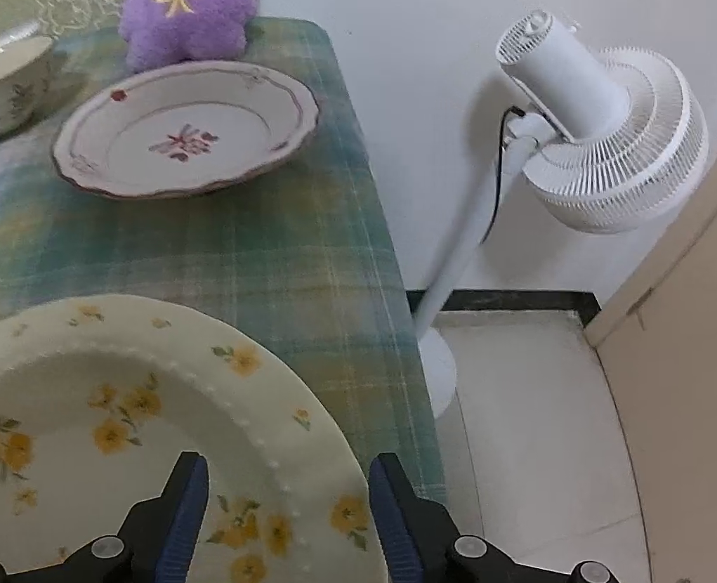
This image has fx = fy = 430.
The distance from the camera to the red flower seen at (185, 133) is 28.0 centimeters.
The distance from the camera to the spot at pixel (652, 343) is 93.9 centimeters.
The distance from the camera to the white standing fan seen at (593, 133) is 45.0 centimeters.
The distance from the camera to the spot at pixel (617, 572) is 78.7 centimeters.
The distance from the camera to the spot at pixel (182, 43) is 34.9 centimeters.
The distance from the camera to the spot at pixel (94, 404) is 13.9 centimeters.
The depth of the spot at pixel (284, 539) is 11.4 centimeters.
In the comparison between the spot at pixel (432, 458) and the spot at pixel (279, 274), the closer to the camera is the spot at pixel (432, 458).
